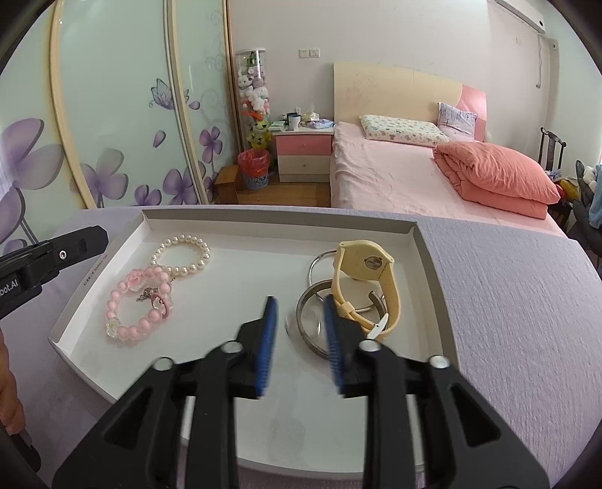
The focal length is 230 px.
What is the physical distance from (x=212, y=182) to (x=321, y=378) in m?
1.705

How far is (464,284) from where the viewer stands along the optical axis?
18.6 cm

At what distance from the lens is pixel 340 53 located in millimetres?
1417

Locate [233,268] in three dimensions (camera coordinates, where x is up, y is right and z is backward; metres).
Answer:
(-0.022, -0.063, -0.214)

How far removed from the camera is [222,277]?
0.672 feet

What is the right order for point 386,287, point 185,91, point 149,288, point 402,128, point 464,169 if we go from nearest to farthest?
point 386,287, point 149,288, point 464,169, point 185,91, point 402,128

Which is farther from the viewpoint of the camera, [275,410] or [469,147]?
[469,147]

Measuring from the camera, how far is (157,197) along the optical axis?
1.051m

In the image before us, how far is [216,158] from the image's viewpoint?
162.8 centimetres

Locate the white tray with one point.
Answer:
(421, 251)

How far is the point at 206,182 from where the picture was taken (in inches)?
59.93

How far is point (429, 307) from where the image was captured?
0.156m

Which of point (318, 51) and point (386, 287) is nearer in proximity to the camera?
point (386, 287)

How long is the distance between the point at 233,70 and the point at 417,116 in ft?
5.416

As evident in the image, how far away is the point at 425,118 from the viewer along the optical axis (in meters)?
1.597

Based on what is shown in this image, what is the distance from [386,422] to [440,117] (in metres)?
2.197

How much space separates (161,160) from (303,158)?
1.084m

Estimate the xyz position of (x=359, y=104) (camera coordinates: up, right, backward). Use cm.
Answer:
(117.3, 49.8, -164.1)
